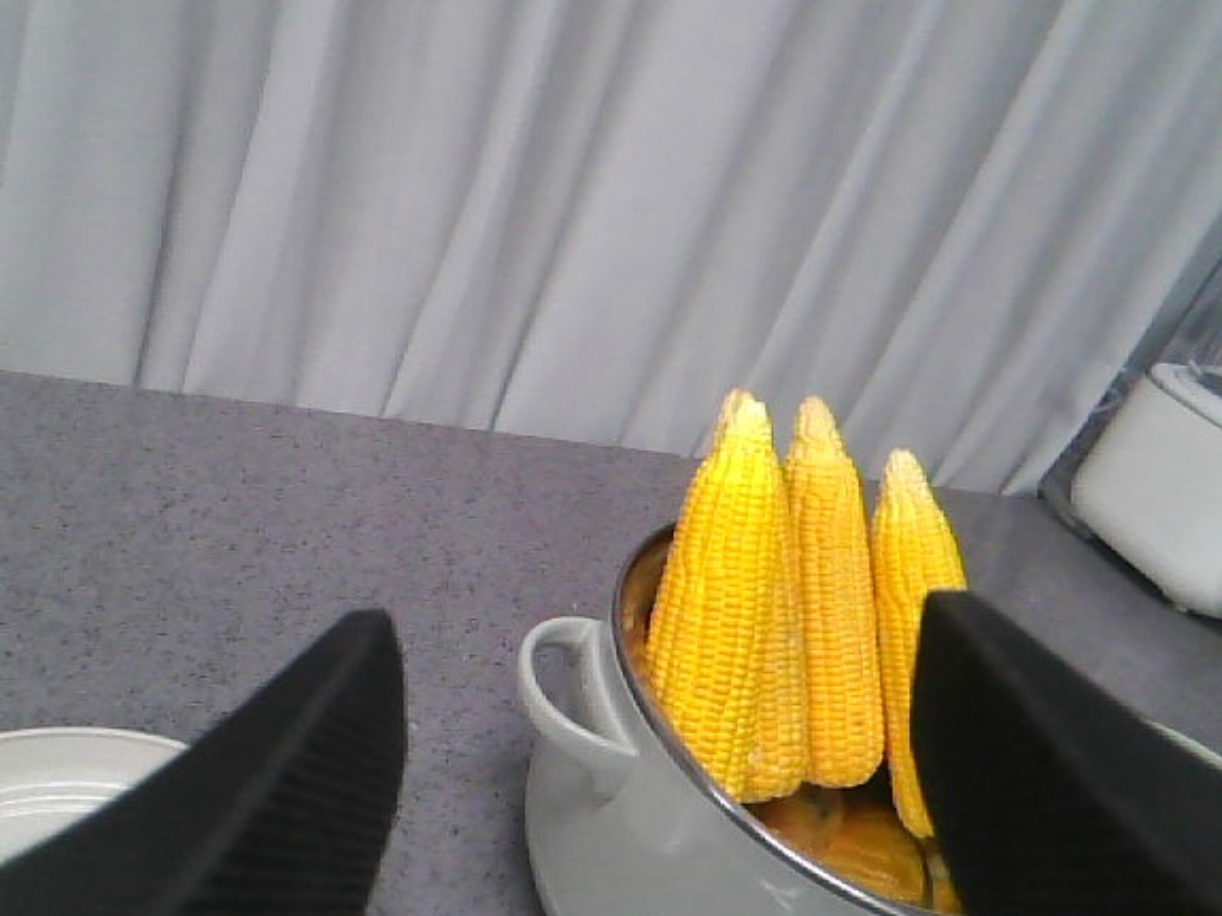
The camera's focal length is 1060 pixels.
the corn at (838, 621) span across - 4 centimeters
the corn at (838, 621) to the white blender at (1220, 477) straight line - 56 centimeters
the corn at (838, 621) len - 18 centimeters
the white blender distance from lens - 89 centimeters
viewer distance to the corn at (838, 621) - 49 centimeters
